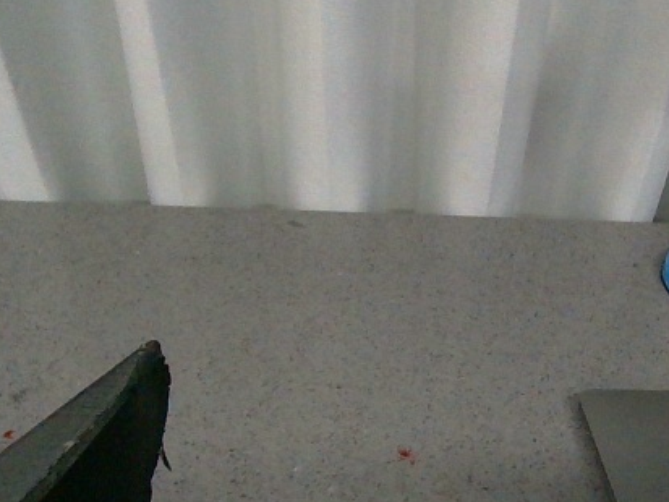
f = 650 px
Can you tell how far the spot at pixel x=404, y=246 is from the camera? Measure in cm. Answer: 58.8cm.
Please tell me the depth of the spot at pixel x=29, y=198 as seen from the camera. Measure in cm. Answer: 64.6cm.
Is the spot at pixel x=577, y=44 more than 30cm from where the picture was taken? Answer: Yes.
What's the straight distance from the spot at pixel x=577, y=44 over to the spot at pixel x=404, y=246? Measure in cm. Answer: 23.6cm.
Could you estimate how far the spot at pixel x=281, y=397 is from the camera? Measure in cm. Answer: 43.3cm.
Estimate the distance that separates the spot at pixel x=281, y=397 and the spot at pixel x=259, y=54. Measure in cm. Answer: 30.5cm.
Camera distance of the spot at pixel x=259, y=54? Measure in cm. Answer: 57.1cm.
